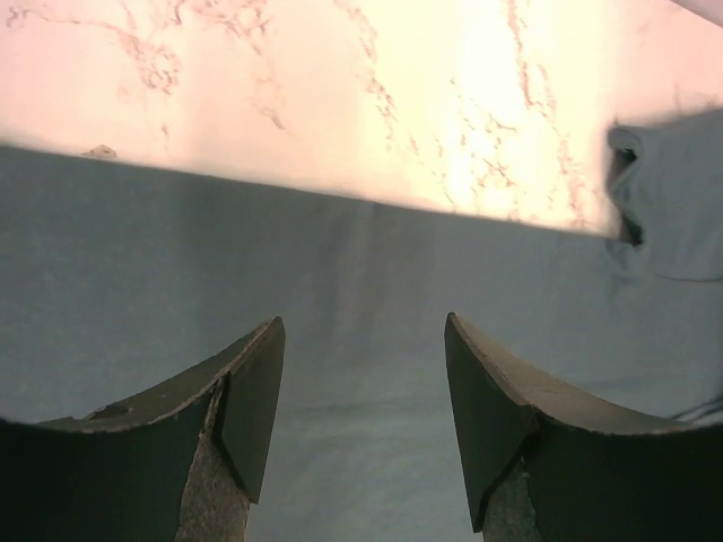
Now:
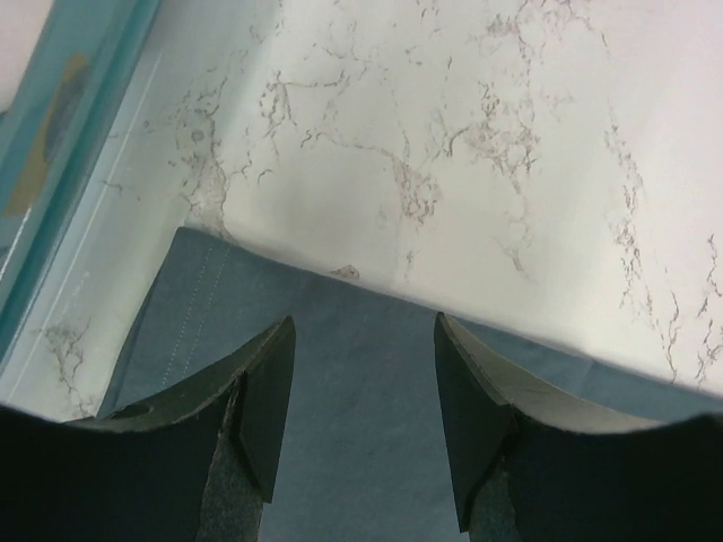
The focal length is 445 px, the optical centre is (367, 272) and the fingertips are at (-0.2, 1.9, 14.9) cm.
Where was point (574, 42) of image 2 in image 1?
out of view
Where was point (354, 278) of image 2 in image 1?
[110, 157]
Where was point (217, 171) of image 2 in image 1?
out of view
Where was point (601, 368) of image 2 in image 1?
[384, 208]
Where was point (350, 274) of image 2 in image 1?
[106, 154]
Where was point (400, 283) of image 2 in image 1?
[162, 156]
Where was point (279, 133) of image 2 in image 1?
out of view
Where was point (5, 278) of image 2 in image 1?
out of view
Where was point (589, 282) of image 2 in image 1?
[351, 131]
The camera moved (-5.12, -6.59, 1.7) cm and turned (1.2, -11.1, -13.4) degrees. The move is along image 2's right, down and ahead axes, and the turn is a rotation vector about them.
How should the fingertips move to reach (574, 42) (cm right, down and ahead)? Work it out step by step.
Same point in image 1: out of view, so can't triangulate
Depth by eye ≈ 18.6 cm
Right of the camera ≈ 8.8 cm
Down from the camera ≈ -9.8 cm
From the fingertips = (right, down, depth) - fingertips = (8.8, -9.8, 18.6) - (-0.2, 1.9, 14.9) = (9.0, -11.7, 3.7) cm
Between the fingers? no
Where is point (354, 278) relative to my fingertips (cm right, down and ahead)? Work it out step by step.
Same point in image 1: (110, 157)
Lens distortion: small
With the camera's turn undone = (110, 157) rotated by (-1.2, 11.1, 13.4) degrees = (244, 133)
Disparity in y = 133 - 278 = -145 px
Pixels from centre = 133 - 272 = -139 px
Depth = (focal length · move down - pixels from centre · move ahead) / disparity = (445 · (-6.59) - (-139) · 1.7) / (-145) = (-2932.55 - (-236.3)) / (-145) = -2696.25 / (-145) = 18.6 cm
Right of the camera = (x - centre x) · depth / focal length = (354 - 367) · 18.6 / 445 = -0.5 cm
Down from the camera = (y - centre y) · depth / focal length = (278 - 272) · 18.6 / 445 = 0.3 cm
From the fingertips = (right, down, depth) - fingertips = (-0.5, 0.3, 18.6) - (-0.2, 1.9, 14.9) = (-0.3, -1.6, 3.7) cm
Between the fingers? no
